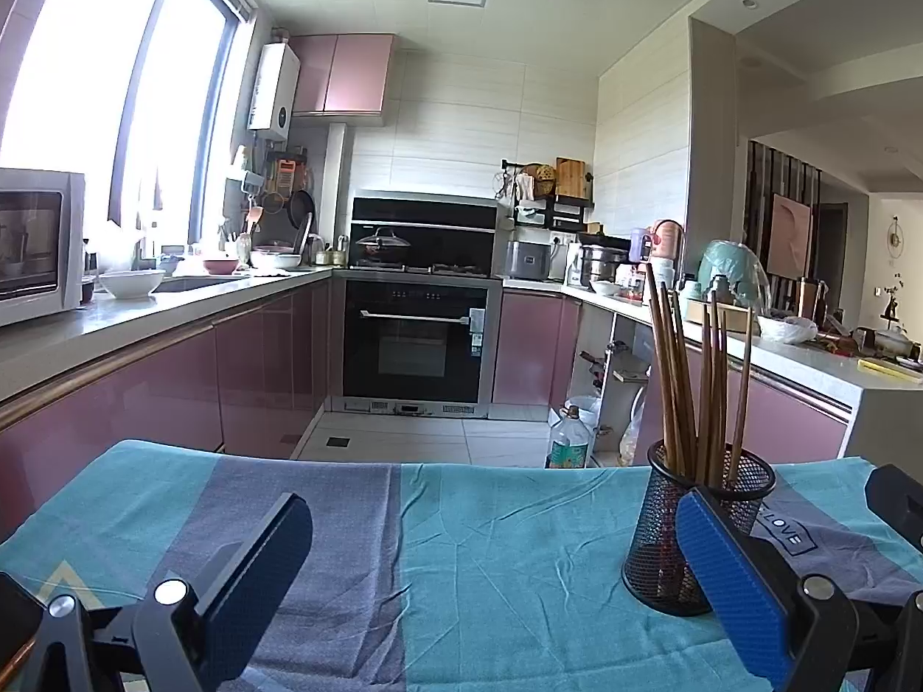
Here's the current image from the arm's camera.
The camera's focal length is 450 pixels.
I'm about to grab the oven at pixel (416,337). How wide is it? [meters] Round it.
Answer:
0.82 meters
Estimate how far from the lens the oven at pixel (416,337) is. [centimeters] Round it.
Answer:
238 centimeters
